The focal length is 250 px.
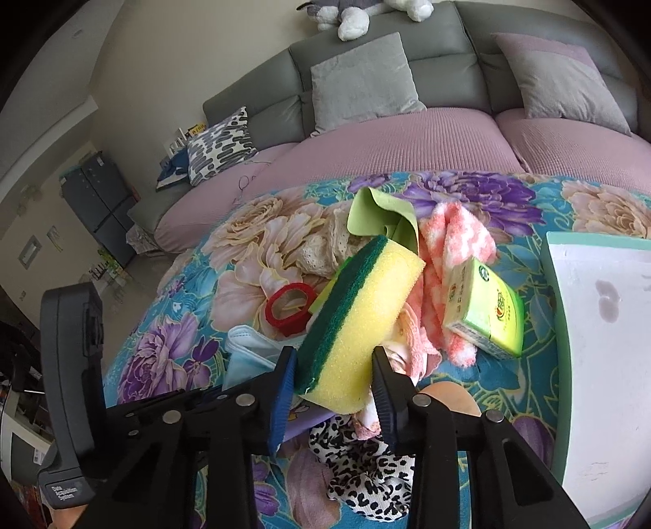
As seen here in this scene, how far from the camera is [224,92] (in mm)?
1072

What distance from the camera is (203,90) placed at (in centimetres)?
120.7

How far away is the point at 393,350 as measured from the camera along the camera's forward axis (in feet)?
0.430

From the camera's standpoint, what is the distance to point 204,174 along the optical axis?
1.022 m

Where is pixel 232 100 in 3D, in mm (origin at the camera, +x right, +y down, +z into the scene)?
(-559, -1073, 1056)

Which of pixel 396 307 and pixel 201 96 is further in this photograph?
pixel 201 96

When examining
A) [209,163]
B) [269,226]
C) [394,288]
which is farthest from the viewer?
[209,163]

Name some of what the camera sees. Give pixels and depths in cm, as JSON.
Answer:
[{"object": "leopard-print cloth", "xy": [366, 484], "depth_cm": 9.4}, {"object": "sofa", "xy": [366, 134], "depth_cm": 55.4}, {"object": "pink-and-white fluffy cloth", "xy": [452, 244], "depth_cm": 16.6}, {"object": "green tissue pack", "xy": [488, 322], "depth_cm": 12.5}, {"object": "curled green cloth", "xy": [379, 216], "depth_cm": 21.6}, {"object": "sponge", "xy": [362, 309], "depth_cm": 11.5}]

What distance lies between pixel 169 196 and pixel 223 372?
1368mm

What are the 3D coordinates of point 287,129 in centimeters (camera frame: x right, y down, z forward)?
(-19.9, -73.3, 98.0)

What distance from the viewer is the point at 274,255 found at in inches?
12.84

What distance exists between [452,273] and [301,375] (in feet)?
0.384

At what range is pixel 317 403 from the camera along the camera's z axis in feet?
0.354

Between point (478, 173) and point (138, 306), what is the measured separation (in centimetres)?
295.9

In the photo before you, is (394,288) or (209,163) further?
(209,163)

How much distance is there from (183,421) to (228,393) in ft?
0.276

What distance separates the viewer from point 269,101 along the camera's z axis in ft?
3.207

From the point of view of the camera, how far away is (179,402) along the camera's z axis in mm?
149
